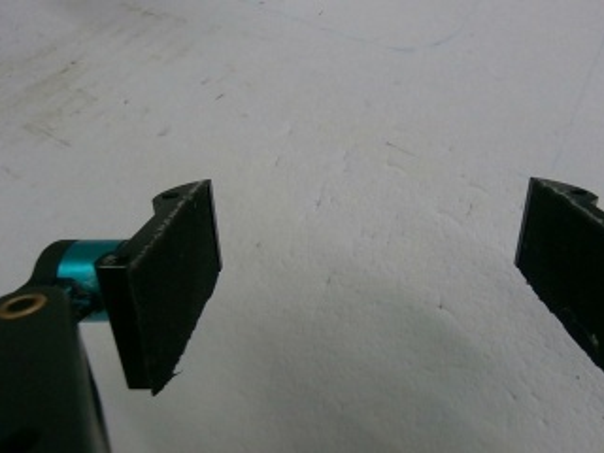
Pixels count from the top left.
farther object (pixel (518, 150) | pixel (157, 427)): pixel (518, 150)
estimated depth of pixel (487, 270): 13 centimetres
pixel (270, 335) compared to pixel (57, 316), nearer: pixel (57, 316)
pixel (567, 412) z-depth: 11 centimetres
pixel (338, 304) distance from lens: 13 centimetres
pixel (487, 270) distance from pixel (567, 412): 5 centimetres
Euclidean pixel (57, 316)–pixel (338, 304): 8 centimetres
